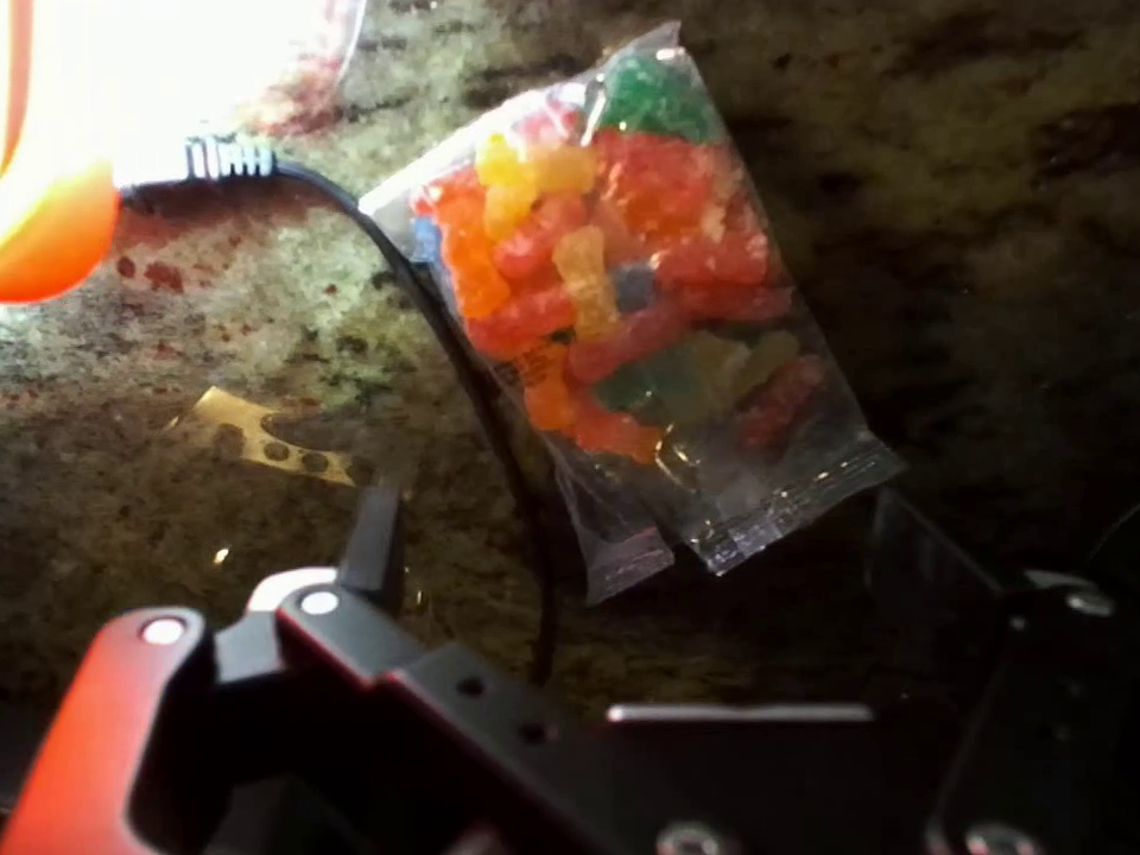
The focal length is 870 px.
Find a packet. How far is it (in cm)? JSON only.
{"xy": [576, 211], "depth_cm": 20.8}
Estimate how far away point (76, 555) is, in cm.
29.3
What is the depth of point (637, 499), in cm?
24.6
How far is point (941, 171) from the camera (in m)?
0.221
